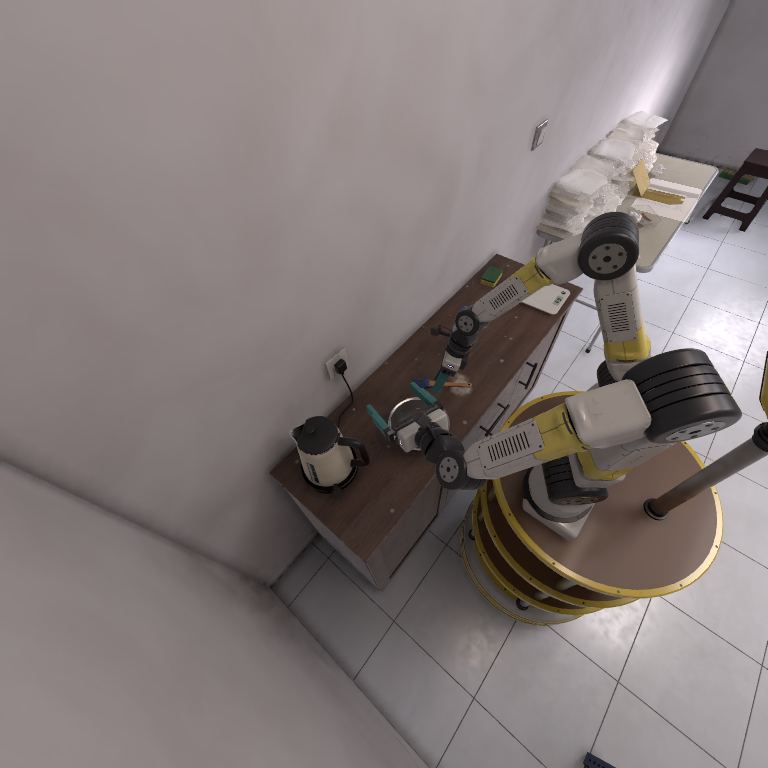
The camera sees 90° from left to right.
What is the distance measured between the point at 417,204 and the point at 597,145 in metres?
1.661

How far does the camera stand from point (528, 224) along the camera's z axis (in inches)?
76.71

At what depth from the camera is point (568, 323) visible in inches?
101.35

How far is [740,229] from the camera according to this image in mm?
3029

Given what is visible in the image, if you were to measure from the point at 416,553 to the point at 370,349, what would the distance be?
104.9cm

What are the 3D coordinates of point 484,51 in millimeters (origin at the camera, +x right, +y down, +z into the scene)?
(265, -877, 1002)

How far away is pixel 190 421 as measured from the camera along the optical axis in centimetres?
86.2

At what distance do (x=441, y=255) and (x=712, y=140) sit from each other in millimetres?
3949

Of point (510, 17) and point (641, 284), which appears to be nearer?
point (510, 17)

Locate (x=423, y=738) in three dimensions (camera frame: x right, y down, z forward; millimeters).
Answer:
(148, 1325, 1419)

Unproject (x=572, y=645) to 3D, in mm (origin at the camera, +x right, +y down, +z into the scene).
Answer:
(772, 1071, 1554)

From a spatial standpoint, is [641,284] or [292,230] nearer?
[292,230]

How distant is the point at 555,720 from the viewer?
1.425m

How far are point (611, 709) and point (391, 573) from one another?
94.6cm

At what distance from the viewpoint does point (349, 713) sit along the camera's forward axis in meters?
1.070

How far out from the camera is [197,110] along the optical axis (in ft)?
1.858

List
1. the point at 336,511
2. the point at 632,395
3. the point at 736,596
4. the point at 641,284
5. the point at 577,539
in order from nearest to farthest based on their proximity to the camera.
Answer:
the point at 632,395, the point at 577,539, the point at 336,511, the point at 736,596, the point at 641,284

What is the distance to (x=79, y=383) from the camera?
63.3 cm

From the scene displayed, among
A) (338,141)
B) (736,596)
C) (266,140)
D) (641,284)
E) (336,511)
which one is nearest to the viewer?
(266,140)

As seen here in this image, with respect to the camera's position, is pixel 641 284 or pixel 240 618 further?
pixel 641 284

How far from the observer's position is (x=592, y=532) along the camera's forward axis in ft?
3.155

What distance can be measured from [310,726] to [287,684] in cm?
11.5

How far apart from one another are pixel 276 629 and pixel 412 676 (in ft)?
2.313
